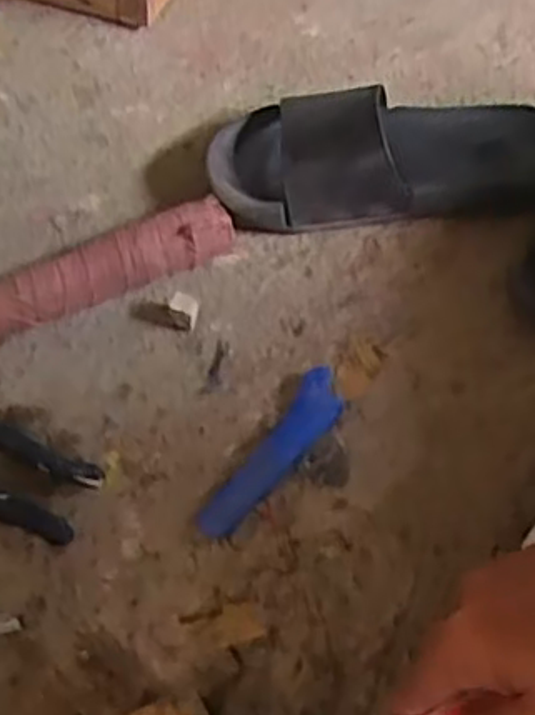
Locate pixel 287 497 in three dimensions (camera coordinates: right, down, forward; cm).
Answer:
(1.2, 8.4, 57.2)

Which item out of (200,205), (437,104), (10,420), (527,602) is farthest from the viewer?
(437,104)

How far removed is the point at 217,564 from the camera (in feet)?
1.784

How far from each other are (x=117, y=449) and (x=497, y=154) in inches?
13.66

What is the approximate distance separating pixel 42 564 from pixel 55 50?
430mm

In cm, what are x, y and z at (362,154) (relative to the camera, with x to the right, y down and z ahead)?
(6.4, -13.9, 65.5)

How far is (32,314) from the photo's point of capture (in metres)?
0.611

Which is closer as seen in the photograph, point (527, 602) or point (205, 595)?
point (527, 602)

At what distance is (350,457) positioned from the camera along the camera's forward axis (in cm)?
58.9

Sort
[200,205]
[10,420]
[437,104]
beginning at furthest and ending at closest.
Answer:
[437,104] → [200,205] → [10,420]

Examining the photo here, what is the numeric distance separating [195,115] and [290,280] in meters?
0.172

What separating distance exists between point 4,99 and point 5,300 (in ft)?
0.708

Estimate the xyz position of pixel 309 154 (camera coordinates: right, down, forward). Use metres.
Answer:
(0.028, -0.139, 0.653)

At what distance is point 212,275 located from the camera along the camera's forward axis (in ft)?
2.171

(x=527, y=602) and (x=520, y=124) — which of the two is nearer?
(x=527, y=602)

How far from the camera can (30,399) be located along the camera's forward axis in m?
0.597

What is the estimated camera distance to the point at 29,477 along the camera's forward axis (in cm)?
56.0

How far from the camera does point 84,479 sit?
1.814 feet

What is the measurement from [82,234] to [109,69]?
0.535ft

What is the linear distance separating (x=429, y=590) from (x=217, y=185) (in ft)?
1.000

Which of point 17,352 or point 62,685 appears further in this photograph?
point 17,352

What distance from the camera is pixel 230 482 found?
0.570 m

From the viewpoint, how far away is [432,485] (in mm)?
583
